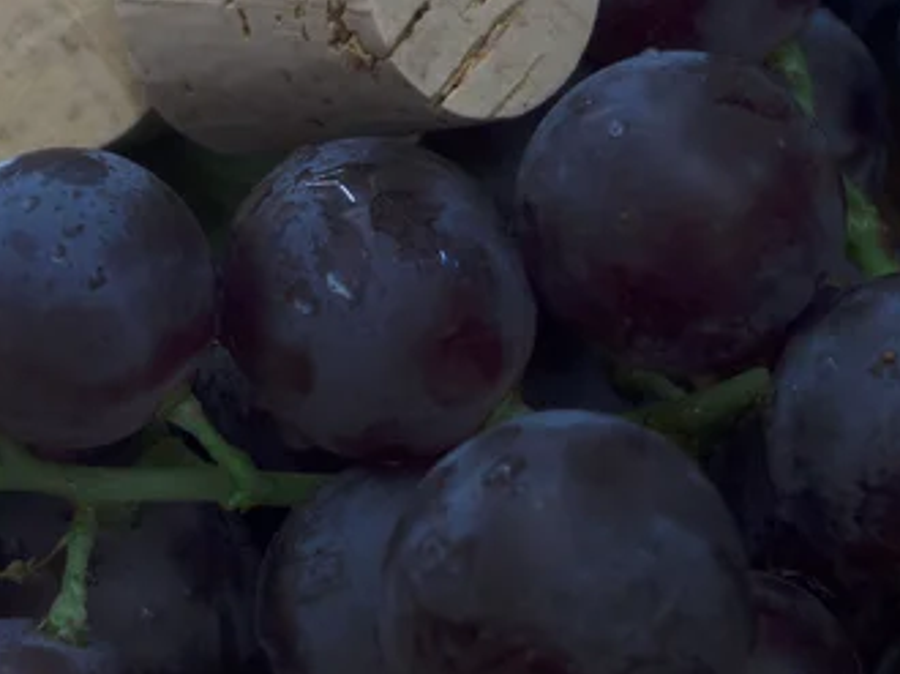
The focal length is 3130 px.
In this image, the depth of the black grape at pixel column 680, row 211 is roughly 21 centimetres.
When point column 628, row 467 and point column 497, row 80 are compared by camera distance, the farther is point column 497, row 80.
Point column 819, row 216 sits 21 centimetres from the camera.
Seen from the camera, point column 31, row 410 lies at a depth of 21 centimetres.
A straight line from point column 628, row 467 to the black grape at pixel column 680, row 211 would be 2 centimetres long.
